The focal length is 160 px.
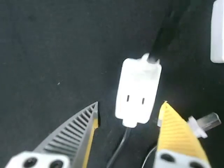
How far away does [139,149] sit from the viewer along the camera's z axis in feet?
0.48

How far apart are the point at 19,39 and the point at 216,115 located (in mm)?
173

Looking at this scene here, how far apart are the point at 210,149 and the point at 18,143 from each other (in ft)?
0.58

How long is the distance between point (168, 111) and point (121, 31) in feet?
0.23

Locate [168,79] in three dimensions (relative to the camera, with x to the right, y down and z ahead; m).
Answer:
(0.049, -0.002, 0.130)

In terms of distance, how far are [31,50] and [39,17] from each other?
0.03 meters

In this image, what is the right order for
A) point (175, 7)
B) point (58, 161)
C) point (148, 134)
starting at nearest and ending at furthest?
point (58, 161), point (175, 7), point (148, 134)

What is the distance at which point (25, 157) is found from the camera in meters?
0.07

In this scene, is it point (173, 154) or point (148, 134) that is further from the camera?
point (148, 134)

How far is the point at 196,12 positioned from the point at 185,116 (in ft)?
0.27

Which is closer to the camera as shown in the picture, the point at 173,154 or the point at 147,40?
the point at 173,154

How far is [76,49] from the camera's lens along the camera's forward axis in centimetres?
13.0

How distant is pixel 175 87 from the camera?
0.13 meters

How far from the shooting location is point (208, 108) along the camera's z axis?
13.2cm

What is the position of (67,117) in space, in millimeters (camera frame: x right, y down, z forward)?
(-37, 32, 143)

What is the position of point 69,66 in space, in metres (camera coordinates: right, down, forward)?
(-0.032, -0.013, 0.133)

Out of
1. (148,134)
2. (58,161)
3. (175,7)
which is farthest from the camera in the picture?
(148,134)

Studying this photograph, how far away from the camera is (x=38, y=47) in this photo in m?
0.13

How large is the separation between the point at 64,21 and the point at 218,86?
0.434 feet

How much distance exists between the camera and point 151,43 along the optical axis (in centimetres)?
12.4

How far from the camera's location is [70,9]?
123 millimetres

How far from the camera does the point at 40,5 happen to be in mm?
124
